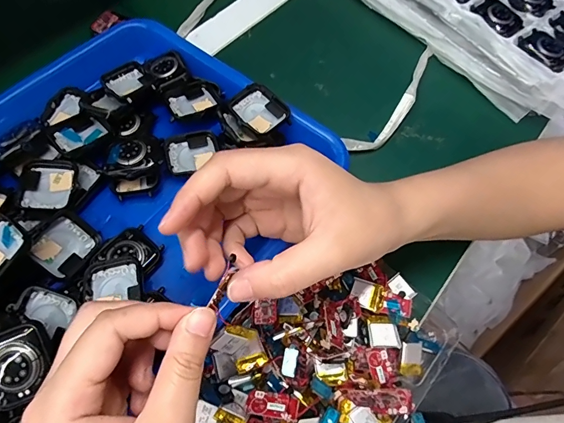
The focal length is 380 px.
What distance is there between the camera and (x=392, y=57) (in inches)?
16.72

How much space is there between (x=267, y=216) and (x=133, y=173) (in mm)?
112

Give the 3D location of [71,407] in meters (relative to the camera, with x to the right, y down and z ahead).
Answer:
(-0.080, 0.074, 0.141)

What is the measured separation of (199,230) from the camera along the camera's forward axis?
194 millimetres

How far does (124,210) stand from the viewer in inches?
10.87

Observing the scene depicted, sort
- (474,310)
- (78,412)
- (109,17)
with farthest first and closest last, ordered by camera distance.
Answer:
(474,310), (109,17), (78,412)

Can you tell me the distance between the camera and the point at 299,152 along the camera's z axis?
0.636 feet

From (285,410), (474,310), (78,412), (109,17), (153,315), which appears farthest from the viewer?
(474,310)

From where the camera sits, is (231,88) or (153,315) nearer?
(153,315)

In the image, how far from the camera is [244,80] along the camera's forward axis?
31.9 centimetres

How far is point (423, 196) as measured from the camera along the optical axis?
0.231m

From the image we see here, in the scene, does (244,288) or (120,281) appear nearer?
(244,288)

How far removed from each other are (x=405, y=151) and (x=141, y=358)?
0.281 m

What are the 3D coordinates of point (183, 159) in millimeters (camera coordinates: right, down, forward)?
(-78, -41, 299)

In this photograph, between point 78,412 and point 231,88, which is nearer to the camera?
point 78,412

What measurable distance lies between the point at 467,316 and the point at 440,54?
1.792 feet

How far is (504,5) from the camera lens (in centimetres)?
37.8

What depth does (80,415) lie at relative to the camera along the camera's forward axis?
5.58 inches

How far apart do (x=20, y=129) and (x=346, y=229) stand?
258mm

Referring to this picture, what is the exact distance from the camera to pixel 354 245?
0.193 meters

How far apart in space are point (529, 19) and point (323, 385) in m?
0.381

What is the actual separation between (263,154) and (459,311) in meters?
0.715

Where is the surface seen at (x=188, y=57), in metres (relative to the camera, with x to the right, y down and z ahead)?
(-0.082, -0.135, 0.332)
